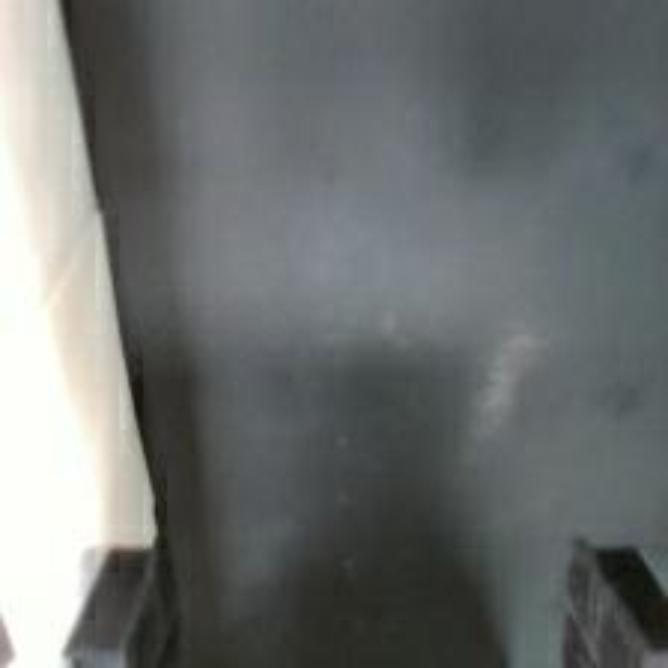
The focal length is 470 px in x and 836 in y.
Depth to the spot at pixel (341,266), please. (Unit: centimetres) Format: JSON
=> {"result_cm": 11.1}
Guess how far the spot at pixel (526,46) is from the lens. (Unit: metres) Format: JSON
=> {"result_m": 0.096}
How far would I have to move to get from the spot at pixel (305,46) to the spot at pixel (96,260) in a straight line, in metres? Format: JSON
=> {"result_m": 0.053}
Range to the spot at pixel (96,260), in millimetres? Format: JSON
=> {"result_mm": 105}
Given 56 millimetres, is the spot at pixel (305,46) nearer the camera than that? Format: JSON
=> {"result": false}
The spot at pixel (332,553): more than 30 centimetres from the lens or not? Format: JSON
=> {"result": false}
